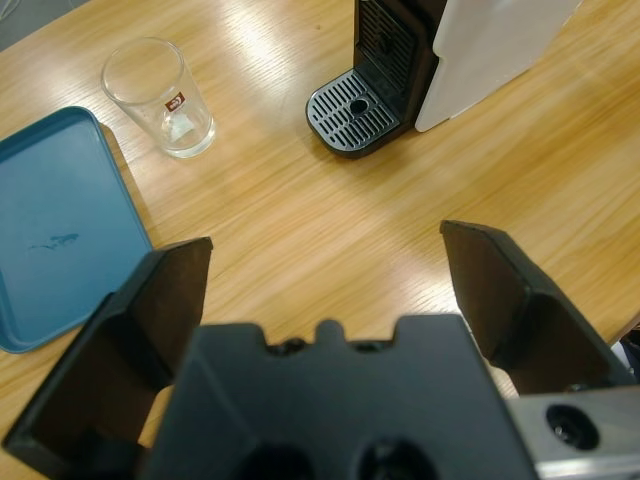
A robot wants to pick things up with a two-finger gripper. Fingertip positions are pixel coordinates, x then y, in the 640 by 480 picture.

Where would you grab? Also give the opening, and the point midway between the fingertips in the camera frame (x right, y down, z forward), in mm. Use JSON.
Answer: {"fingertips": [[115, 119], [199, 68]], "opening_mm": 90, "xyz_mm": [-156, -153, 273]}

